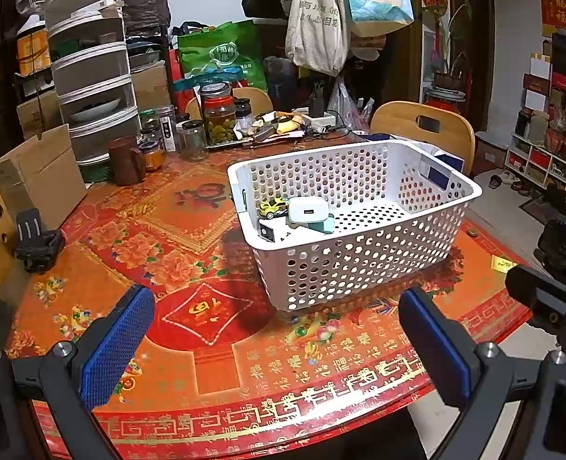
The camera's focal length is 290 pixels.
**Question:** What's the camera depth reading for the red patterned round table located at (200, 358), in millimeters? A rough figure will do.
**Answer:** 330 millimetres

**Question:** Along the viewing direction, how far away is the white perforated basket located at (416, 236), in millimeters? A rough figure will do.
**Answer:** 336 millimetres

**Question:** What's the distance from my viewpoint to the small yellow toy car located at (273, 206), in millimeters? A rough figure will do.
**Answer:** 492 millimetres

**Question:** Distance from the white perforated basket located at (416, 236) to the cardboard box located at (36, 180), in millimeters? A rough figure will do.
**Answer:** 772 millimetres

**Question:** how far is the brown mug located at (125, 161) from the black clamp-like mount located at (36, 241) in real life
I need it in millimeters. A rough figure will do.
**Answer:** 358 millimetres

**Question:** depth of the brown mug located at (125, 161)
I need it in millimeters. A rough figure will do.
**Answer:** 714 millimetres

